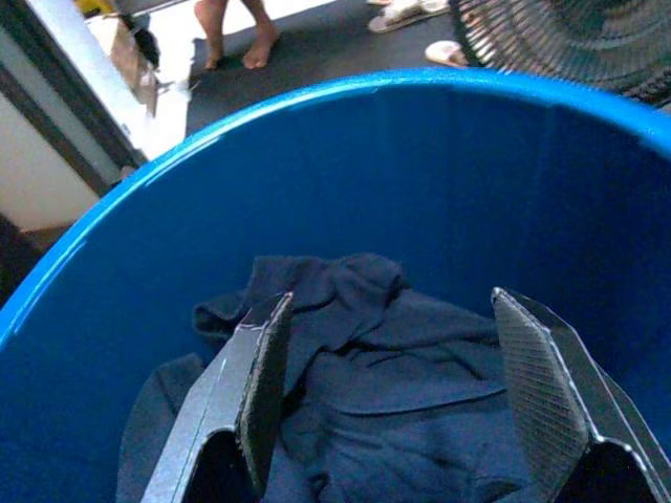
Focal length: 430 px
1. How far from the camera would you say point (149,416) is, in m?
0.219 meters
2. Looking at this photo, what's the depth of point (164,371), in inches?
9.4 inches
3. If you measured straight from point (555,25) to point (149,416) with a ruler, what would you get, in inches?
19.0 inches
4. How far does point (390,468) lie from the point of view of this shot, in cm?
22.0 centimeters
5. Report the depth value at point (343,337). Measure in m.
0.284 meters
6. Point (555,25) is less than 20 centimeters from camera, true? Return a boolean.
false
